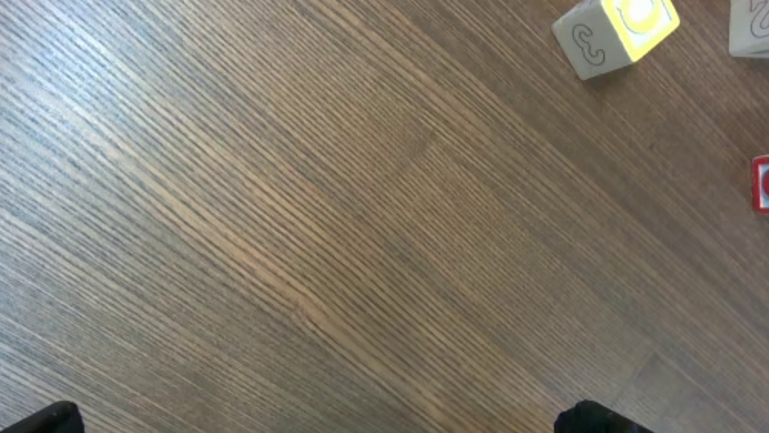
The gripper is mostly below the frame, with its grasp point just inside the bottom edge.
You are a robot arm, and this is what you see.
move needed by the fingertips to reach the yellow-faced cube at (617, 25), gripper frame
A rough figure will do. 5 inches to the right, 3 inches up and 6 inches forward
